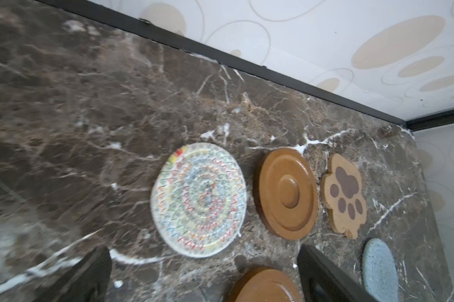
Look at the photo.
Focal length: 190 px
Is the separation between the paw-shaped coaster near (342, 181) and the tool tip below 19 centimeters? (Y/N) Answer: N
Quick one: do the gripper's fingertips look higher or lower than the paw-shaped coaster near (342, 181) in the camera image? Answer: lower
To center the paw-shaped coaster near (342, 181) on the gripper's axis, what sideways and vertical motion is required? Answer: right: 23.1 centimeters and down: 9.8 centimeters
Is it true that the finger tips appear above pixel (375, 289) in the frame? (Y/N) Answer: Y
